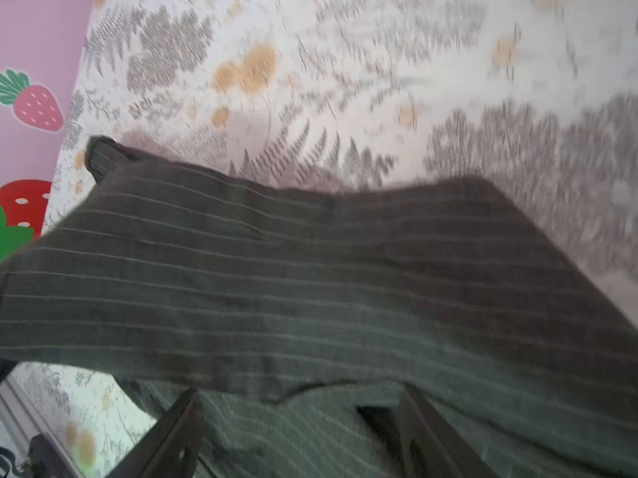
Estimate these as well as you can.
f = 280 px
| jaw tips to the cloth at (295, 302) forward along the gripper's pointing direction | 79 mm |
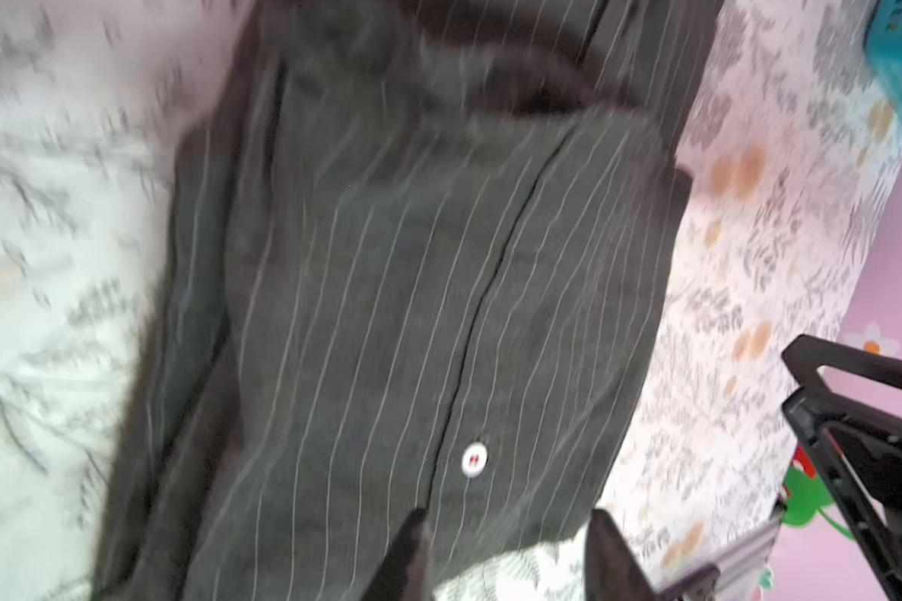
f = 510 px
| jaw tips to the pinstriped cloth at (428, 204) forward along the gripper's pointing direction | 89 mm |
